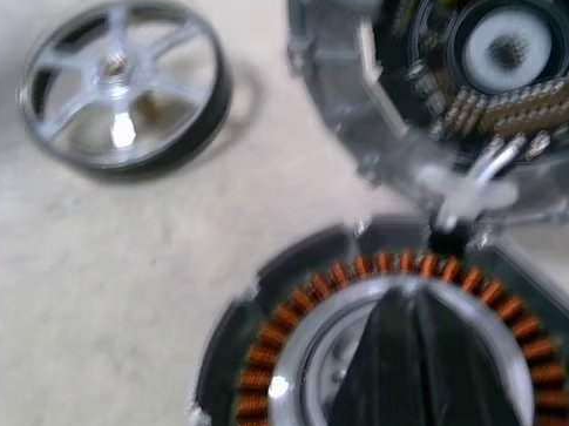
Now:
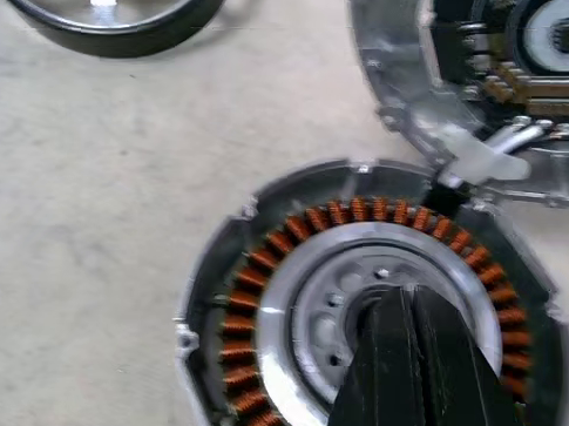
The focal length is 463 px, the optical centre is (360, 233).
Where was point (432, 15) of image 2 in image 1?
[378, 71]
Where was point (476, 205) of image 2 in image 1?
[480, 242]
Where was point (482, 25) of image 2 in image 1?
[424, 66]
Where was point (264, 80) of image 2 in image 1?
[273, 171]
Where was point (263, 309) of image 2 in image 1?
[275, 384]
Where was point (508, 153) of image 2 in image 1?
[492, 179]
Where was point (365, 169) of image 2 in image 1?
[362, 227]
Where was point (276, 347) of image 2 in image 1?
[290, 421]
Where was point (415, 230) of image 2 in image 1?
[423, 277]
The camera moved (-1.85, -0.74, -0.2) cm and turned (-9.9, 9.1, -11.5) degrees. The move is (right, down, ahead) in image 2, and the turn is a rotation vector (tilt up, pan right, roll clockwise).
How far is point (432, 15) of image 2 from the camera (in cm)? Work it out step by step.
Match in image 1: (378, 71)
Lens distortion: small
With the camera's turn undone = (378, 71) rotated by (9.9, -9.1, 11.5) degrees = (346, -25)
Disparity in x = 346 - 432 = -86 px
Pixels from centre = 346 - 360 = -14 px
Depth = (focal length * move right - pixels from centre * move ahead) / disparity = (463 * (-1.85) - (-14) * (-0.2)) / (-86) = (-856.55 - 2.8) / (-86) = -859.35 / (-86) = 10.0 cm
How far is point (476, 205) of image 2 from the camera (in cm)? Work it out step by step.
Match in image 1: (480, 242)
Lens distortion: small
With the camera's turn undone = (480, 242) rotated by (9.9, -9.1, 11.5) degrees = (409, 179)
Disparity in x = 409 - 476 = -67 px
Pixels from centre = 409 - 360 = 49 px
Depth = (focal length * move right - pixels from centre * move ahead) / disparity = (463 * (-1.85) - 49 * (-0.2)) / (-67) = (-856.55 - (-9.8)) / (-67) = -846.75 / (-67) = 12.6 cm
